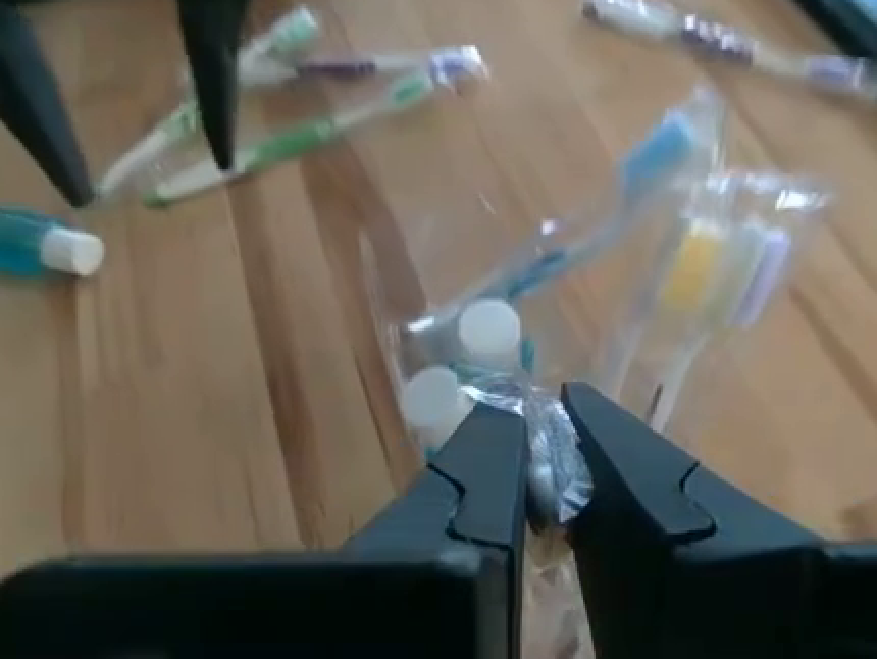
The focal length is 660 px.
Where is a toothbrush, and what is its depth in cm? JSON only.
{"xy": [298, 139], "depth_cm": 40.4}
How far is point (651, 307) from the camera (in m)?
0.342
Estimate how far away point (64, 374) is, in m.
0.328
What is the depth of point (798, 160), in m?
0.390
